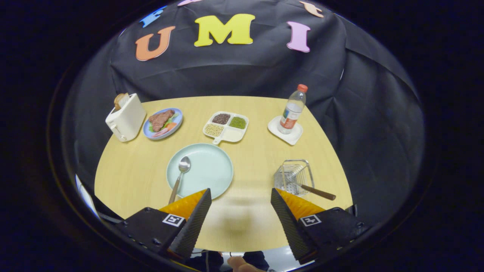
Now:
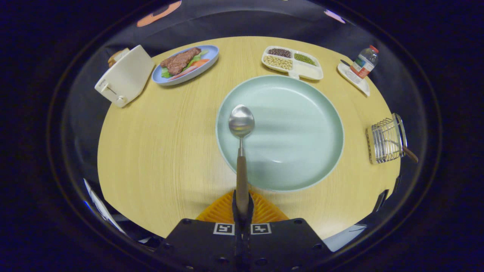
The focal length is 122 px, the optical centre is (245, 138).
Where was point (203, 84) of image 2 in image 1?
[169, 143]
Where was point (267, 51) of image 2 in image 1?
[212, 118]
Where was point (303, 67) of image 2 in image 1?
[231, 131]
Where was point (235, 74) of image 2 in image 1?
[187, 138]
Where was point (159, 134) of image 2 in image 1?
[144, 166]
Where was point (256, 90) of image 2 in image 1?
[191, 152]
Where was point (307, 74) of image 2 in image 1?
[229, 138]
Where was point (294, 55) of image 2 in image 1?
[231, 119]
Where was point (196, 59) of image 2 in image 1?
[169, 122]
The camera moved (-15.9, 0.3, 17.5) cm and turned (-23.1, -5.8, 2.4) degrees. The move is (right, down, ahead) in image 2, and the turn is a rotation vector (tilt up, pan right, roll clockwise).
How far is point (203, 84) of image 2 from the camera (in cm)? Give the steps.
Match in image 1: (169, 143)
Lens distortion: too large to triangulate
Estimated depth ~ 22.9 cm
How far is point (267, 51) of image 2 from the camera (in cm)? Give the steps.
Match in image 1: (212, 118)
Lens distortion: too large to triangulate
Estimated depth ~ 25.1 cm
